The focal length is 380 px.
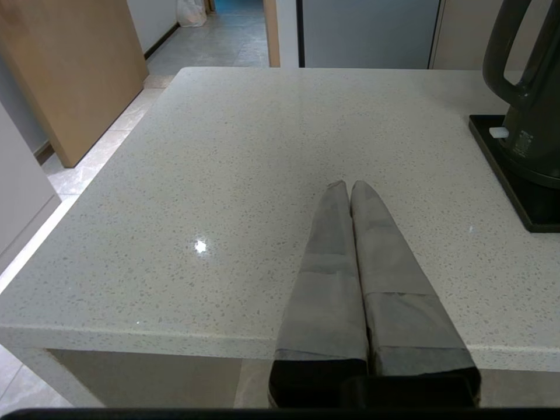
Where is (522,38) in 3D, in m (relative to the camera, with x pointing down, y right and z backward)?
(-0.705, 0.995, -1.465)

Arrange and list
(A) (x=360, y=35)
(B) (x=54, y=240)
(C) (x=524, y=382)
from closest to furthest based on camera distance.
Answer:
1. (B) (x=54, y=240)
2. (C) (x=524, y=382)
3. (A) (x=360, y=35)

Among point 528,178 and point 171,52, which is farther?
point 171,52

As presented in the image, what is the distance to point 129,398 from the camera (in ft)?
1.593

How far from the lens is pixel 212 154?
1.813ft

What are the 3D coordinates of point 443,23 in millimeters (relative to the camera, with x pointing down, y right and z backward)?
(-806, 702, -1569)

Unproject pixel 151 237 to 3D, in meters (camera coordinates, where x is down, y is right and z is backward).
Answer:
(0.031, -0.144, -0.439)

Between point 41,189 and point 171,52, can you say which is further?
point 171,52

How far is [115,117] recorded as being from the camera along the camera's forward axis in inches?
85.03

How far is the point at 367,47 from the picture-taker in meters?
1.582

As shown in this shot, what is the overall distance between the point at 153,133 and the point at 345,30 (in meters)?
1.220

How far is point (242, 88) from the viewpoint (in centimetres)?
70.8

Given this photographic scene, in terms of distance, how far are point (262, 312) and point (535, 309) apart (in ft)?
0.849

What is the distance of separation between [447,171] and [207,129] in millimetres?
364

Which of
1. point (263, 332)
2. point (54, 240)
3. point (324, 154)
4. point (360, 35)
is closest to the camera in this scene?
point (263, 332)

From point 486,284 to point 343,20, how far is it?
4.730 ft

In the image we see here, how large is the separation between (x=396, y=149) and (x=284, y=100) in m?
0.227

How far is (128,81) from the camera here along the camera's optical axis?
7.517 ft

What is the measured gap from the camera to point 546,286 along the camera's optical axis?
1.147 ft

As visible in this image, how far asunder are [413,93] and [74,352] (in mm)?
620

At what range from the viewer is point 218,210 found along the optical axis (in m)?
0.464

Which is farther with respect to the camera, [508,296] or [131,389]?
[131,389]

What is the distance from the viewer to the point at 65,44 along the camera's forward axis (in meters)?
1.785
